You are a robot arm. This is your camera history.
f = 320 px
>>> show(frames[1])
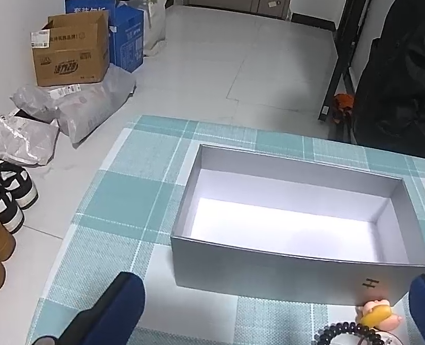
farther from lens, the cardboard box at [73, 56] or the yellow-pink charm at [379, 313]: cardboard box
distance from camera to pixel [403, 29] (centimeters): 44.3
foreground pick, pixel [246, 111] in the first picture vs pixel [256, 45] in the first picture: pixel [246, 111] in the first picture
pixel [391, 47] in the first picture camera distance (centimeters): 48.1
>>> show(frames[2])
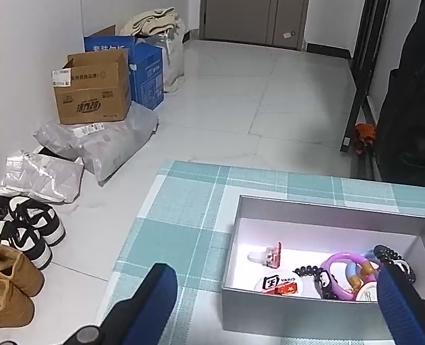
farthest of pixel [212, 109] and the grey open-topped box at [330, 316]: pixel [212, 109]
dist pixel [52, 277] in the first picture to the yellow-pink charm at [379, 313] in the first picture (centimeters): 25.5
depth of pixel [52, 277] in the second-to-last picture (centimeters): 22.5
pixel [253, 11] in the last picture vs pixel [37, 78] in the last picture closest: pixel [37, 78] in the last picture
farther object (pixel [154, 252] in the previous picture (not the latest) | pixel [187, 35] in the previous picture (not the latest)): pixel [187, 35] in the previous picture (not the latest)
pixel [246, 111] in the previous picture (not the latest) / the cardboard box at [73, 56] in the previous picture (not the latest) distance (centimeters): 68.9
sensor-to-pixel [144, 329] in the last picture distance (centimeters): 8.5
